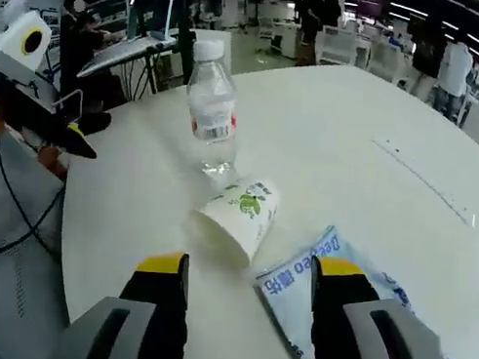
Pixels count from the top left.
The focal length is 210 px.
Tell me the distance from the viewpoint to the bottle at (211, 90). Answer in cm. The bottle at (211, 90) sits about 20.5cm away.
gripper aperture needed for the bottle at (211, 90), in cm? The bottle at (211, 90): about 4.9cm.
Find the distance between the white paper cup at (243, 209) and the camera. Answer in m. I'd say 0.177m.
